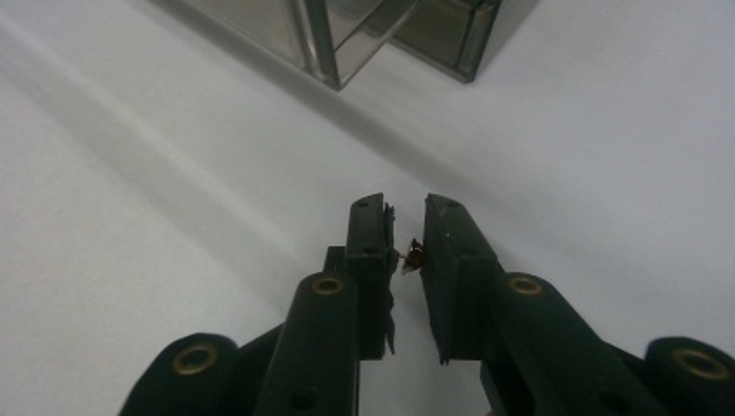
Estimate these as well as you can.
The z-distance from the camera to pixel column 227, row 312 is 12.7 cm.
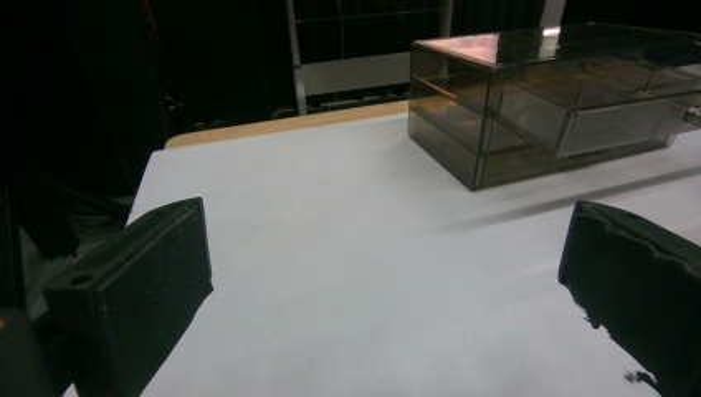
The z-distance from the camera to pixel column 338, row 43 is 169.6 cm.
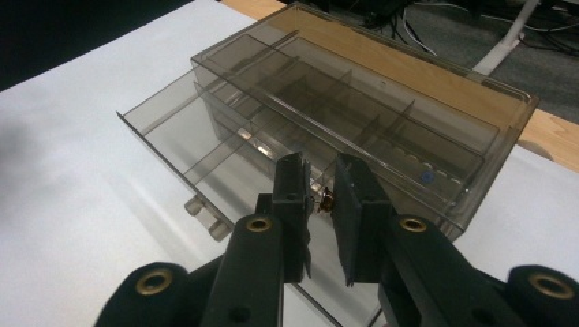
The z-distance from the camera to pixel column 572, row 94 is 126.3 cm.
